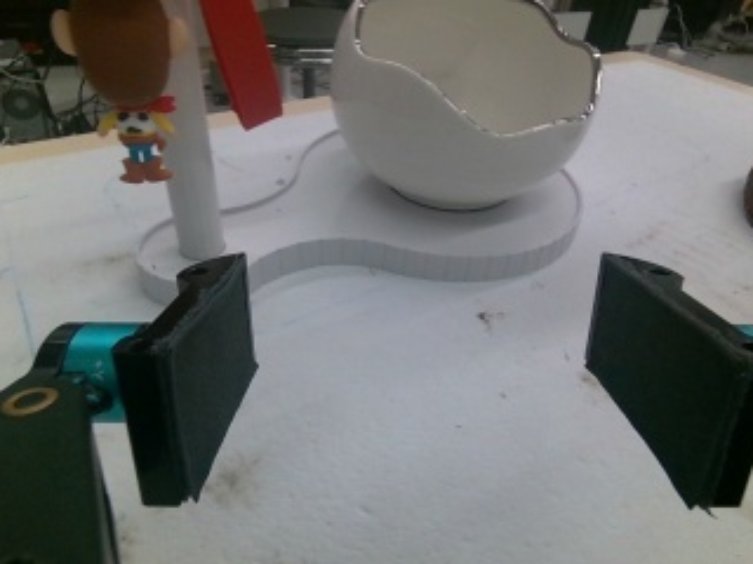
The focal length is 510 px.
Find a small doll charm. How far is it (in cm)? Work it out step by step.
Pixel: (140, 123)
Endpoints: (135, 109), (135, 182)
Size in the image = 182 - 109 = 73 px
Physical size: about 2.3 cm
Distance = focal length * physical size / size in the image = 510 * 2.3 / 73 = 16.1 cm
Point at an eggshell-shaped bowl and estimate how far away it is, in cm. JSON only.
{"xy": [464, 81], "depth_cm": 31.3}
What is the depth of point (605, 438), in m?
0.18
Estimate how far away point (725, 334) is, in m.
0.07
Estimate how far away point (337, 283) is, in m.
0.24
